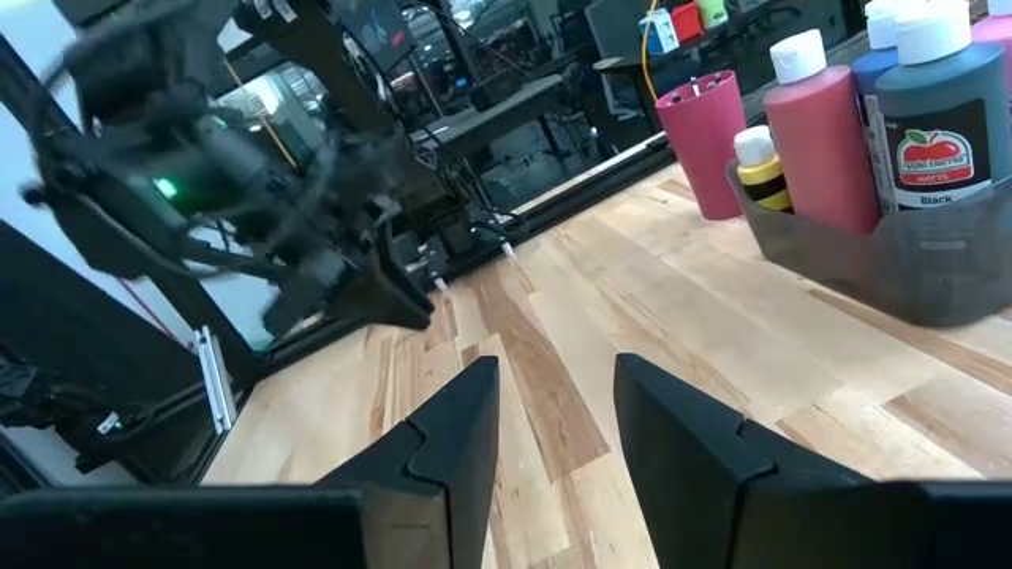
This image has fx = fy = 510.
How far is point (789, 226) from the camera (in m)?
0.37
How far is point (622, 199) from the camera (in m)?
0.72
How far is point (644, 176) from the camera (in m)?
0.76
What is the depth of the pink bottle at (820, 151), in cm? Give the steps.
Actual size ~ 12.4 cm
Opposite edges: (798, 34), (835, 227)
Apparent size = sqrt((835 - 798)**2 + (227 - 34)**2) = 197 px
Distance from the camera = focal length * actual size / apparent size = 510 * 12.4 / 197 = 32.1 cm
